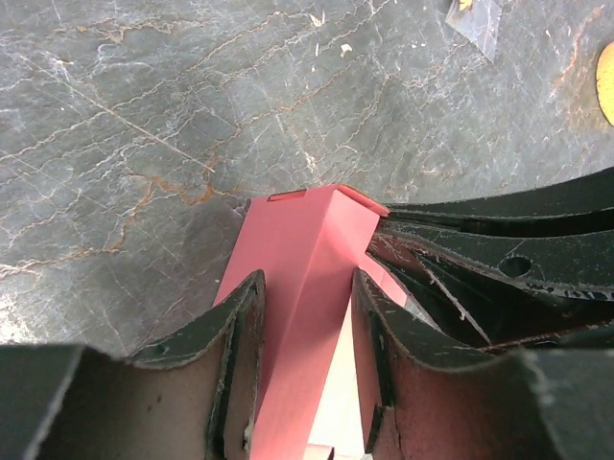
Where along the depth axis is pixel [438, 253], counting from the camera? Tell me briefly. From where the picture was taken, pixel [438, 253] is about 13.8 cm away.
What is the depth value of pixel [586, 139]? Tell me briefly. Pixel [586, 139] appears at a camera distance of 42.0 cm.
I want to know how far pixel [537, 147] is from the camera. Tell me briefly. The estimated depth of pixel [537, 147] from the camera is 36.4 cm.
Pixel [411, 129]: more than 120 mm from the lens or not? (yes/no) Yes.
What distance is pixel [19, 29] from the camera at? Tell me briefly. Looking through the camera, pixel [19, 29] is about 15.4 cm away.
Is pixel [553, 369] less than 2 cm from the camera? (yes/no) No.
